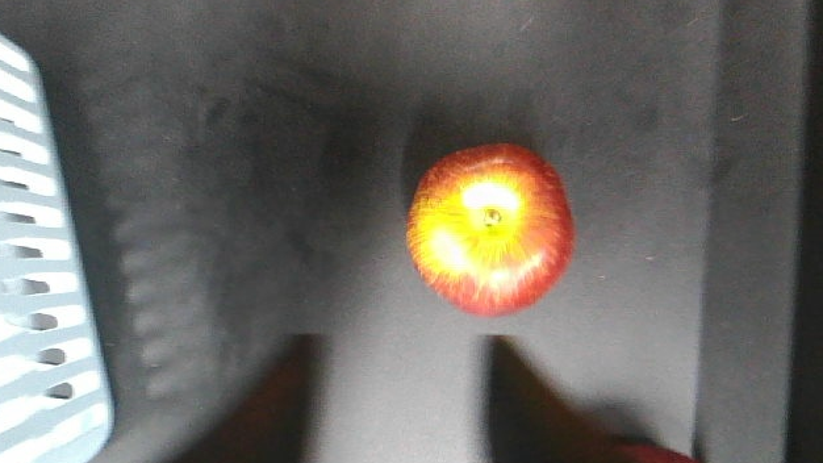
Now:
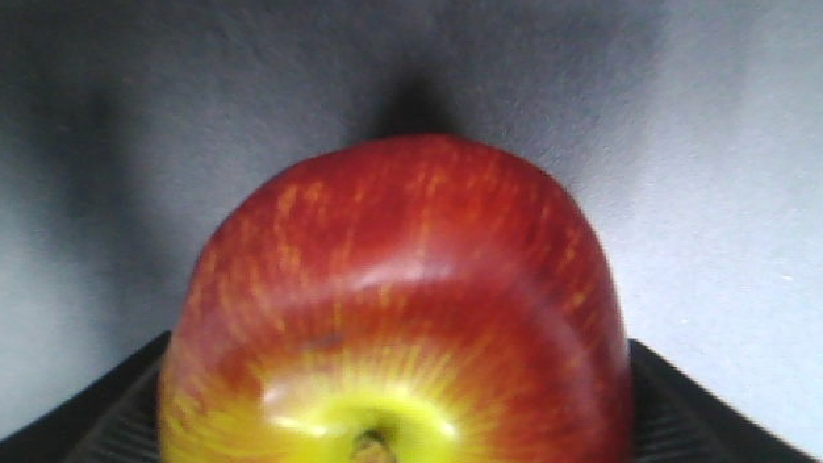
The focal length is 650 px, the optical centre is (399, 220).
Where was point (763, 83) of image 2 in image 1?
[630, 162]
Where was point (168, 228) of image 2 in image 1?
[363, 206]
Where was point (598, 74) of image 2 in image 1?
[560, 153]
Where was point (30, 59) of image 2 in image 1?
[321, 128]
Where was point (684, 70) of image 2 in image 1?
[596, 154]
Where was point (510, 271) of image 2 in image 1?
[524, 158]
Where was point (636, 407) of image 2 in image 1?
on the gripper
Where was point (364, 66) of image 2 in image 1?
[461, 141]
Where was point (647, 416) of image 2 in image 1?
on the gripper
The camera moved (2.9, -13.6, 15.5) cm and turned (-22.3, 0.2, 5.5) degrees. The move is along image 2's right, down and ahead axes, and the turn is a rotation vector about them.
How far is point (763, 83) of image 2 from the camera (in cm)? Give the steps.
In image 1: (630, 162)
Lens distortion: small
With the camera's turn undone = (630, 162) rotated by (22.3, -0.2, -5.5) degrees = (636, -143)
Disparity in y = -143 − 83 = -226 px
Pixels from centre = -143 − 220 = -363 px
Depth = (focal length × move down − pixels from centre × move ahead) / disparity = (650 × (-13.6) − (-363) × 15.5) / (-226) = (-8840 − (-5626.5)) / (-226) = -3213.5 / (-226) = 14.2 cm
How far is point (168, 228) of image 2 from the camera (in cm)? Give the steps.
In image 1: (363, 206)
Lens distortion: small
With the camera's turn undone = (363, 206) rotated by (22.3, -0.2, -5.5) degrees = (343, -59)
Disparity in y = -59 − 228 = -287 px
Pixels from centre = -59 − 220 = -279 px
Depth = (focal length × move down − pixels from centre × move ahead) / disparity = (650 × (-13.6) − (-279) × 15.5) / (-287) = (-8840 − (-4324.5)) / (-287) = -4515.5 / (-287) = 15.7 cm
